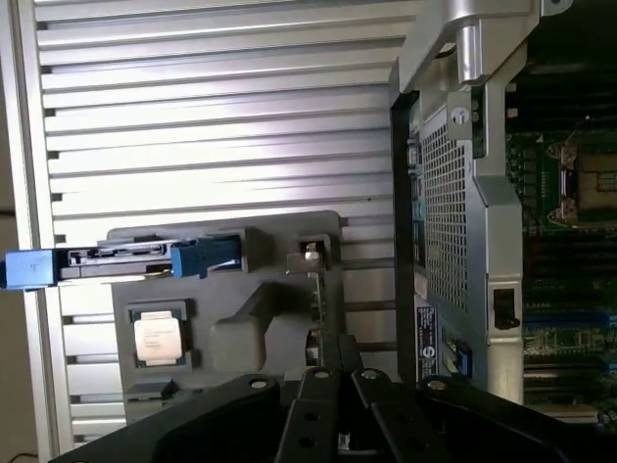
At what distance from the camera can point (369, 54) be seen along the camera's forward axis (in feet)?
1.109

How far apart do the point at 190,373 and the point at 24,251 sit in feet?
0.648

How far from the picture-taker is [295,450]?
71 mm

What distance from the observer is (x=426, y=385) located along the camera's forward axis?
10.5cm

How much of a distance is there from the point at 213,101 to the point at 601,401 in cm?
42.8

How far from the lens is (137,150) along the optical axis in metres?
0.351

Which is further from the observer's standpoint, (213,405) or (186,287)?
(186,287)

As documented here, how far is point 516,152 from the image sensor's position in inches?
12.98

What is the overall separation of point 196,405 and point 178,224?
0.280m

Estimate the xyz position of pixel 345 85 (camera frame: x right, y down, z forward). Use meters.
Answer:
(0.032, -0.128, 0.341)

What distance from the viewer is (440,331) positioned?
321 mm

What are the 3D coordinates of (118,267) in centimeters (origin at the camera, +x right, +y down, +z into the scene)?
(-10.0, 1.9, 20.0)

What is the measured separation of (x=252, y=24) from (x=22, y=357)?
138.0cm

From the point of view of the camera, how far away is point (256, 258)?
1.128ft

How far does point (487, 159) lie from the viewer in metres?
0.193

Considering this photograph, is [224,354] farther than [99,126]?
No

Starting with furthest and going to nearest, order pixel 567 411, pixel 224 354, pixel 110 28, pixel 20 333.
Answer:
pixel 20 333 → pixel 110 28 → pixel 567 411 → pixel 224 354

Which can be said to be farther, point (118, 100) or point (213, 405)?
point (118, 100)

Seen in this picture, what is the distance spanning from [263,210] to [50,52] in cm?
24.3

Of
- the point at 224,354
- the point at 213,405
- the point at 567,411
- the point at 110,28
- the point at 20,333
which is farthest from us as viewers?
the point at 20,333

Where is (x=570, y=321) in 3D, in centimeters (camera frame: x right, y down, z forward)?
(22.5, 7.7, 32.7)

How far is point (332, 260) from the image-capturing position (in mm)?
348
